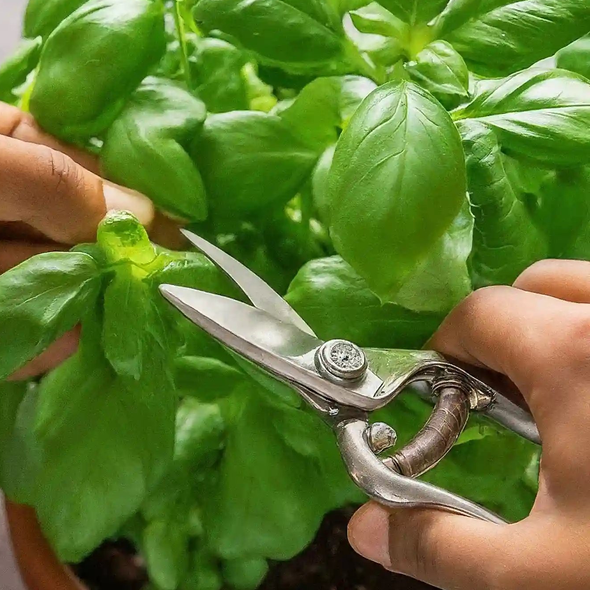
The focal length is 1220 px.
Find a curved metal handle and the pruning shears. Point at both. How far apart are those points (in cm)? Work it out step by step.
Curved metal handle: pixel (393, 481), depth ~ 30.7 cm
Pruning shears: pixel (358, 388), depth ~ 33.1 cm
Difference in the image plane ~ 2.2 cm
Depth difference = 33.1 - 30.7 = 2.4 cm
Distance = sqrt(difference in the image plane**2 + depth difference**2) = sqrt(2.2**2 + 2.4**2) = 3.3 cm
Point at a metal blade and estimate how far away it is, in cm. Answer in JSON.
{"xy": [250, 283], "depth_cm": 35.8}
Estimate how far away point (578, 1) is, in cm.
34.6
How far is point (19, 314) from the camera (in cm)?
33.6
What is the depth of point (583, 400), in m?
0.294
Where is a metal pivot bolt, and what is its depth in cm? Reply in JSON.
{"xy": [341, 361], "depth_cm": 33.1}
